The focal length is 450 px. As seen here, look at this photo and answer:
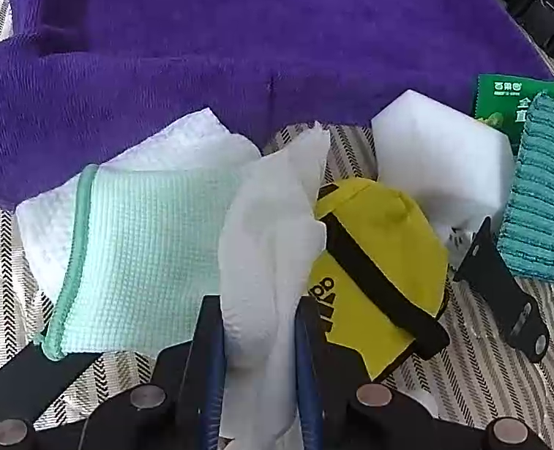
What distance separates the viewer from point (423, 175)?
19.3 centimetres

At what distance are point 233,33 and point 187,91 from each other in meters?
0.080

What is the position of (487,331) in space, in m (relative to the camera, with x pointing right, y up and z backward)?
(0.104, -0.053, -0.201)

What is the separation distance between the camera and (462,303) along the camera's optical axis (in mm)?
203

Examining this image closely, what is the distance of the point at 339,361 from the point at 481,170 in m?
0.141

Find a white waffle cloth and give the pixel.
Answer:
(190, 150)

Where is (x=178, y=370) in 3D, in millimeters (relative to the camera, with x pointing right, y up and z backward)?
(-20, -31, -90)

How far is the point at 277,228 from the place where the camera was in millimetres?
118

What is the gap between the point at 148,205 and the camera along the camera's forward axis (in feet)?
0.410

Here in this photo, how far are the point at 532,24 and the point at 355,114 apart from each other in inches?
12.14

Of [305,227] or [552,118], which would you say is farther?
[552,118]

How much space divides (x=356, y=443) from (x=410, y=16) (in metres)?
0.307

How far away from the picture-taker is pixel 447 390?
0.591 feet

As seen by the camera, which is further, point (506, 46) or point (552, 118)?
point (506, 46)

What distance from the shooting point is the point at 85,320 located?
117 mm

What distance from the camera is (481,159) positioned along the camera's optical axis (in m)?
0.195

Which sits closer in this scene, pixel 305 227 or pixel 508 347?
pixel 305 227

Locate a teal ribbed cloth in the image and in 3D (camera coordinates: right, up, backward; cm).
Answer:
(552, 211), at (13.7, 0.4, -19.3)

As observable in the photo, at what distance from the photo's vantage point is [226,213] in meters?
0.127

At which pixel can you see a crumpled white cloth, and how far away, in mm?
(278, 273), 112 mm
